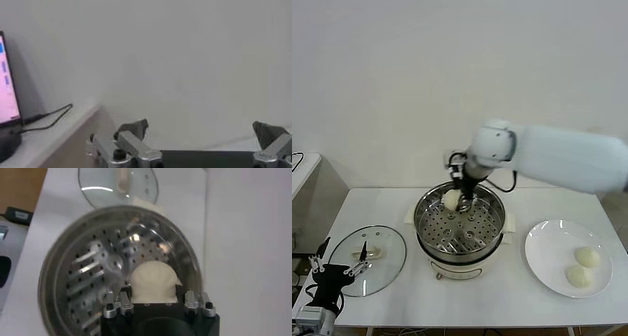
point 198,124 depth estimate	70.6 cm
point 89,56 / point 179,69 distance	23.2 cm
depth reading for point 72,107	75.5 cm
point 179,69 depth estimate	67.6 cm
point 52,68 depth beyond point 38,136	13.1 cm
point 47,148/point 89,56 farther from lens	point 89,56
